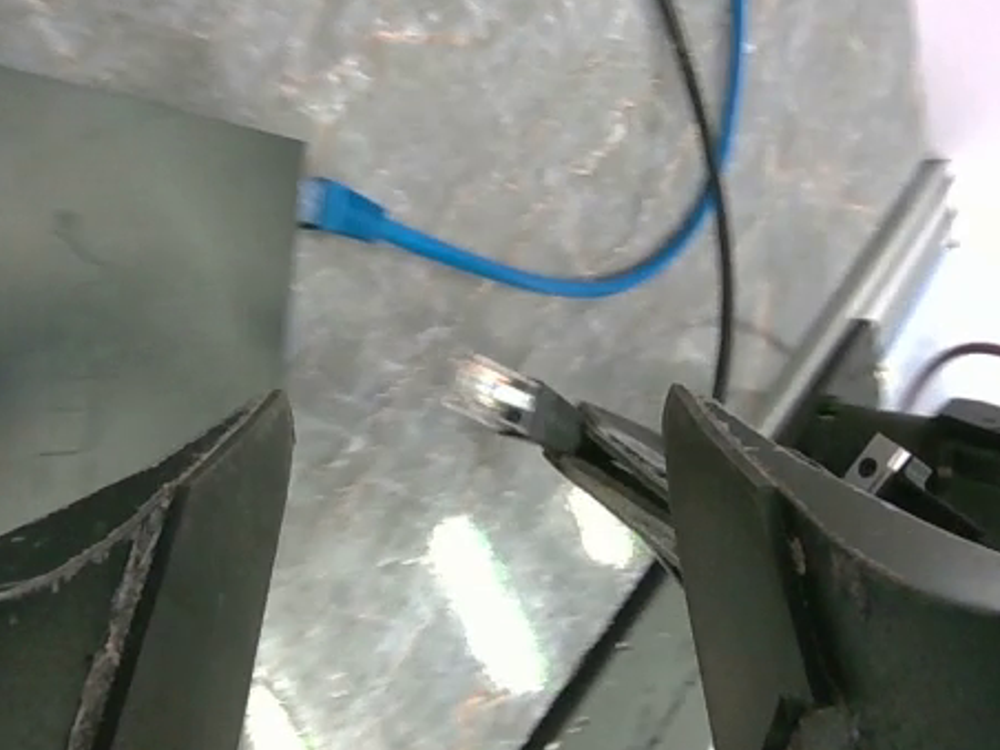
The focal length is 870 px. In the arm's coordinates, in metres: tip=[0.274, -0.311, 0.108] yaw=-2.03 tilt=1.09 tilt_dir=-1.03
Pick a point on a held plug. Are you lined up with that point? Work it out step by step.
Held plug: at (507, 397)
Spot straight below the gripper: (253, 376)
Error right in the image ≈ 0.028 m
Error up in the image ≈ -0.002 m
Image right, in the arm's axes = (cos(yaw), sin(yaw)) = (cos(-2.03), sin(-2.03)) = (-0.443, -0.896)
Image up, in the arm's axes = (-sin(yaw), cos(yaw)) = (0.896, -0.443)
Move = error right × image right + error up × image up = 0.028 × (-0.443, -0.896) + (-0.002) × (0.896, -0.443) = (-0.014, -0.024) m
Goal = tip + move = (0.274, -0.311) + (-0.014, -0.024) = (0.260, -0.335) m
Distance to move = √((-0.014)² + (-0.024)²) = 0.028 m
Lined up (within 0.02 m)? 0.028 ≥ 0.02, so no
